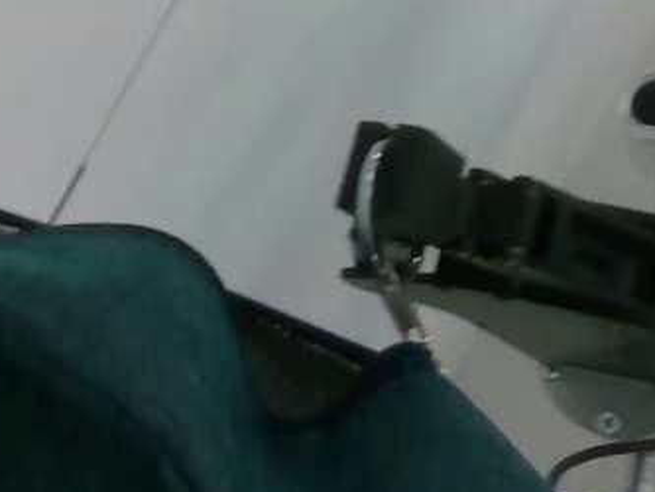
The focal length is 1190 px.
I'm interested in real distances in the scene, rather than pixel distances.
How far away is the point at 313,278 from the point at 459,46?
0.251 metres

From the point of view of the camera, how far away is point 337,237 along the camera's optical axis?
1.067m

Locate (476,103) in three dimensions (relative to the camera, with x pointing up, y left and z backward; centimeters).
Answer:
(14.5, -15.2, -120.9)

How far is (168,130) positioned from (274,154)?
15.1cm

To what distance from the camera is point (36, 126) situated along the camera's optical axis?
63.6cm

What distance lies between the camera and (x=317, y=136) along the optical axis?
93.3 cm

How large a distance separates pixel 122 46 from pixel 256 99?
169 millimetres

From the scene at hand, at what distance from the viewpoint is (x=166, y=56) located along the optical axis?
0.703m

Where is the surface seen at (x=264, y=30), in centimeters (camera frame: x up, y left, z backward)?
(14.1, 4.1, -78.1)

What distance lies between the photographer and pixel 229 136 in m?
0.815

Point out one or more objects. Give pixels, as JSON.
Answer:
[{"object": "bag", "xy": [44, 457]}, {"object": "ring", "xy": [366, 199]}]

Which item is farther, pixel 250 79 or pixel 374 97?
pixel 374 97

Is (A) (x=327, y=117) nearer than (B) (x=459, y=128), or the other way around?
(A) (x=327, y=117)

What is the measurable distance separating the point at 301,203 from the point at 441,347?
27.12 inches

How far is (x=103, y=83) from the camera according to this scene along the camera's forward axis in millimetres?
665

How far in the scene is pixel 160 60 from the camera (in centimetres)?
70.1

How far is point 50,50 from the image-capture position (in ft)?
2.015
